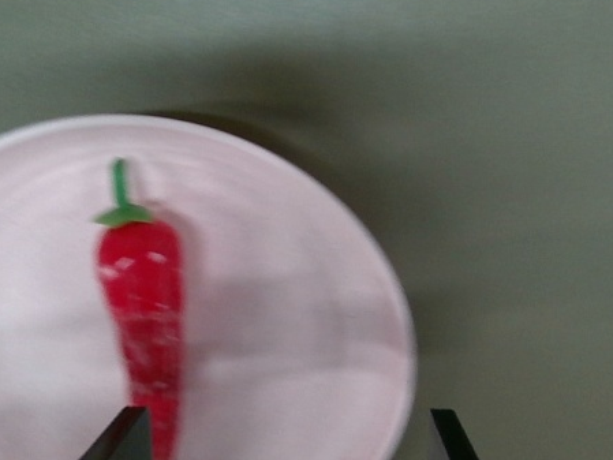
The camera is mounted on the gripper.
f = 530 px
Measured in 3D, the distance from the chili located at column 142, row 328 to the pink plate located at column 320, row 300 is 7 centimetres.
The camera is separated from the chili located at column 142, row 328 by 19 centimetres.
Straight-line distance, the point at column 325, row 329 to the point at column 172, row 60: 11 centimetres.
In camera coordinates, the pink plate located at column 320, row 300 has a depth of 20 centimetres.
From the lens, the point at column 228, row 343 is about 21 centimetres away.
The estimated distance from the point at column 391, row 261 to the point at column 448, row 154 is 5 centimetres.
Comparing the point at column 172, row 60 and the point at column 391, row 261, the smaller distance from the camera belongs to the point at column 172, row 60.
Relative to the camera, the point at column 48, row 317 sits at a depth of 20 centimetres.
